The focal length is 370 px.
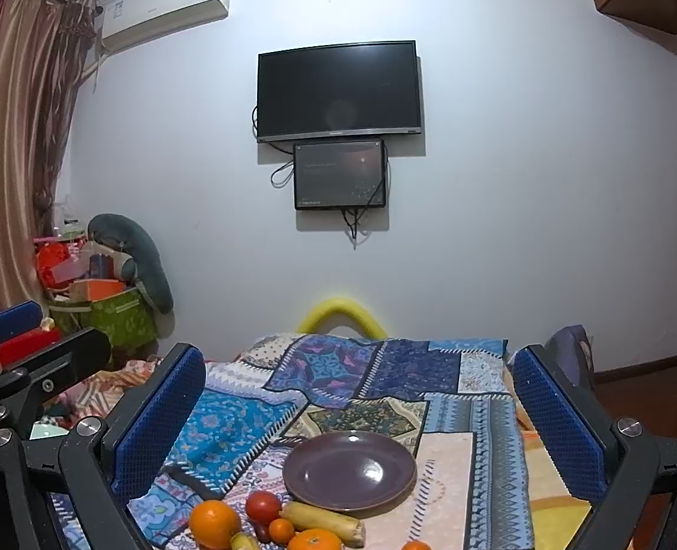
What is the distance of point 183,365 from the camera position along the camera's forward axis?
0.331 ft

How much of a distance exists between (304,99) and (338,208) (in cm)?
50.7

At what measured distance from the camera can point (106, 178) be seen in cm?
176.2

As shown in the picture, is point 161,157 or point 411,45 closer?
point 411,45

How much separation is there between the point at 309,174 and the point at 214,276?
2.301 ft

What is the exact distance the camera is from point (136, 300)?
1646 millimetres

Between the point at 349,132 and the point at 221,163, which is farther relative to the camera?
the point at 221,163

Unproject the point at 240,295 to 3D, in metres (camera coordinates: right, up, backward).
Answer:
(-0.477, -0.102, -1.747)

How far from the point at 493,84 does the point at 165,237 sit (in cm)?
177.6

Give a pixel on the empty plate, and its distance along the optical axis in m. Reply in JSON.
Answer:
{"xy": [349, 472], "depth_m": 0.494}

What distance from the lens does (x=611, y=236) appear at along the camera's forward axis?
1426 mm

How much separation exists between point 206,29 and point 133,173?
0.878 metres

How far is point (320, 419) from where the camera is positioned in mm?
664

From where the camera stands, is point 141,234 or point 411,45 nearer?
point 411,45

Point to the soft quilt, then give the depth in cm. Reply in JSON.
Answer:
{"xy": [481, 471], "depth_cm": 46.5}

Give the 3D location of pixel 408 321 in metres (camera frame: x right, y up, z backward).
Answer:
(0.318, -0.214, -1.650)

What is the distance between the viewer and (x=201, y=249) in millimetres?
1736

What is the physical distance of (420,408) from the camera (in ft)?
2.213

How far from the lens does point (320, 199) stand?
153.0cm

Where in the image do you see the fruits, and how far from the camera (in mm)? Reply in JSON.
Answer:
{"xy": [273, 530], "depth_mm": 360}
